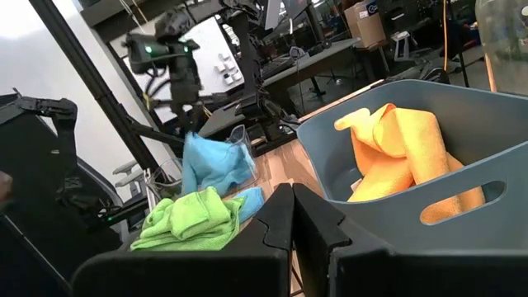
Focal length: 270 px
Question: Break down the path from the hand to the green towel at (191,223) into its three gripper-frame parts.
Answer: left 139 mm, down 214 mm, forward 272 mm

